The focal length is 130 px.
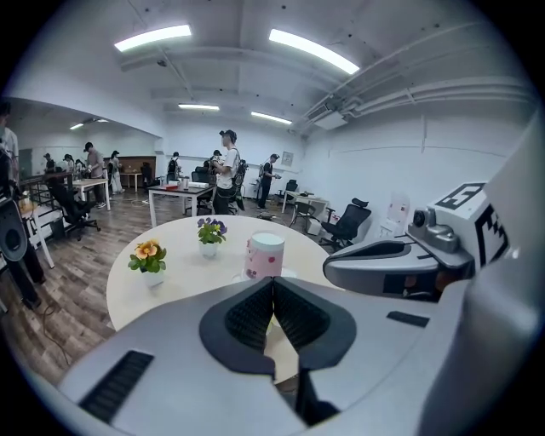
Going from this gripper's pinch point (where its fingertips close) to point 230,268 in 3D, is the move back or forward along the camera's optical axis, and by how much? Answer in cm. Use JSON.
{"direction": "forward", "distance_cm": 33.0}

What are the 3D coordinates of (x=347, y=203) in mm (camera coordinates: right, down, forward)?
(1749, -252, 2655)

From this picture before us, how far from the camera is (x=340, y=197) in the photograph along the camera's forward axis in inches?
114.64

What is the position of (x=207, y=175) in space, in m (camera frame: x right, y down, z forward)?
(-1.646, -1.020, 3.066)

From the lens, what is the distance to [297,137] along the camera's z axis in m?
4.713

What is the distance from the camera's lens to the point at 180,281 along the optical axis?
12.92 inches

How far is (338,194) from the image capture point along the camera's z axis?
2.985 m

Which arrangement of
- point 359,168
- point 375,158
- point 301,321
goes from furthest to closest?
point 359,168
point 375,158
point 301,321

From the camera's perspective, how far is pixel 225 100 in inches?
122.24

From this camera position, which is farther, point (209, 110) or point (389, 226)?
point (209, 110)

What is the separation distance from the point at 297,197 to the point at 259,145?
2.794 m

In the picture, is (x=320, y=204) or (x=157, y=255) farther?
(x=320, y=204)

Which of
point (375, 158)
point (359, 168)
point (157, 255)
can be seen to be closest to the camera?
point (157, 255)

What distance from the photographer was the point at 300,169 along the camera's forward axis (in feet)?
16.881

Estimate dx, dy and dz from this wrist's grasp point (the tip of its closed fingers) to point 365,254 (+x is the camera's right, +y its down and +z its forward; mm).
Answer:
(94, -11, 6)

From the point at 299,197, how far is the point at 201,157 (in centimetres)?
383.1

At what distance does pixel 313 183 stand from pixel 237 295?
4.447 m

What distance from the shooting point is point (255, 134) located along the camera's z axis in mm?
4374

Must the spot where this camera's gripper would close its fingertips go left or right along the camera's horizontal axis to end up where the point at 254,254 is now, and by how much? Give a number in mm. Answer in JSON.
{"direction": "left", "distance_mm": 32}

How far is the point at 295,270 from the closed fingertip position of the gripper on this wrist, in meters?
0.422

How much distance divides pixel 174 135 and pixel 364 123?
607.6 centimetres

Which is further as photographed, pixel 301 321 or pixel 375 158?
pixel 375 158

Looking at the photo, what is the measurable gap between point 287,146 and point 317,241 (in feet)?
13.038

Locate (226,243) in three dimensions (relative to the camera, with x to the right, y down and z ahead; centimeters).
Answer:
(-22.0, 13.9, 60.6)

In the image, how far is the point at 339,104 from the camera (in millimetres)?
2257

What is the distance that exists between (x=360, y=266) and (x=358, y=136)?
369.7 centimetres

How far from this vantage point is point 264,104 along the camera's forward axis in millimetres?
3252
